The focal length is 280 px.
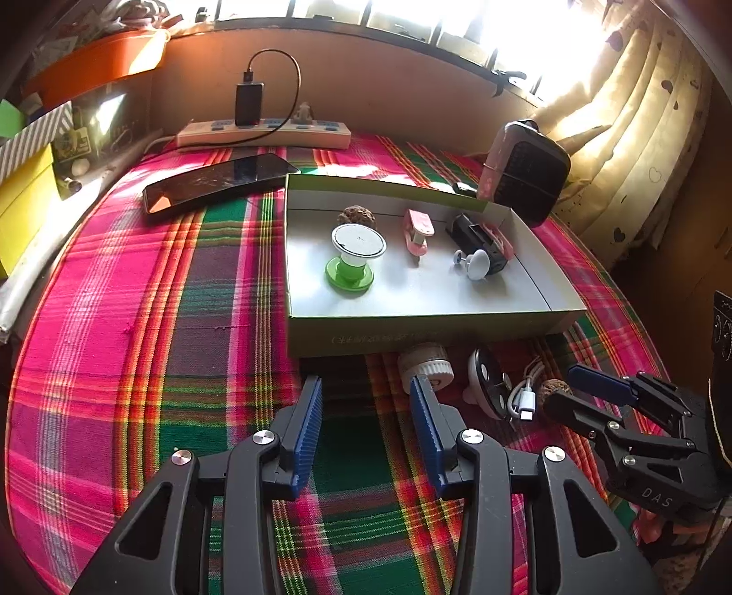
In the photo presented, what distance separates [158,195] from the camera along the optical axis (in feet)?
0.636

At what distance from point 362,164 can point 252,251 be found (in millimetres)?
215

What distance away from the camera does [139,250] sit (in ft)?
0.536

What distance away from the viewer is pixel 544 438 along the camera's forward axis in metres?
0.146

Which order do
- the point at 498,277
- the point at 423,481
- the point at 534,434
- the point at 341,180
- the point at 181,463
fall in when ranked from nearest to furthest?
the point at 181,463 < the point at 423,481 < the point at 534,434 < the point at 341,180 < the point at 498,277

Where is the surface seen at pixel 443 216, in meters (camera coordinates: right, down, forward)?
(0.077, -0.095, 0.264)

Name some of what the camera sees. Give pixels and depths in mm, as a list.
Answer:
- white cap (428, 366): 131 mm
- phone (215, 183): 219 mm
- charger (249, 105): 287 mm
- shallow green-sided box (412, 334): 149 mm

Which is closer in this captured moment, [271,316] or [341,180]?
[271,316]

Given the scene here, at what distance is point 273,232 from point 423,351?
0.146 m

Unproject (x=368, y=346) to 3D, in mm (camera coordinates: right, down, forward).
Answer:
(1, 19, 150)

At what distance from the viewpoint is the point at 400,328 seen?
0.462 feet

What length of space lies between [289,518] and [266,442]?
0.181ft

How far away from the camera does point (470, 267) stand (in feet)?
0.691

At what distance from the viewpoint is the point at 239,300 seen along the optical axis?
0.527ft

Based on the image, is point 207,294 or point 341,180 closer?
point 207,294

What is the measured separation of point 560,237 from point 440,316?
0.396 metres

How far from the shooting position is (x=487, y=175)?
0.301 meters

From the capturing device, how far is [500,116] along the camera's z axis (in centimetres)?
45.9
